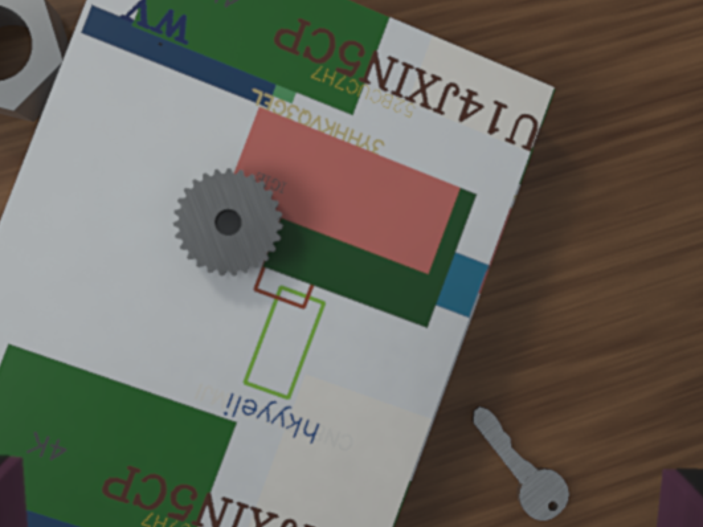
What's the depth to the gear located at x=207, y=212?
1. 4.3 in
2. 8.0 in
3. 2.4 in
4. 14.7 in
2
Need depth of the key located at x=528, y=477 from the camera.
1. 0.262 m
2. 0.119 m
1
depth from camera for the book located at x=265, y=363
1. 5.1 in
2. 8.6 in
2
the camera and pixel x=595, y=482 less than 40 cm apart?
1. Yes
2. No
1
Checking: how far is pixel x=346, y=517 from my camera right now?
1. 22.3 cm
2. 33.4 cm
1
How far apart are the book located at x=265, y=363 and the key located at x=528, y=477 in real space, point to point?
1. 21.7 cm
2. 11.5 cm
2
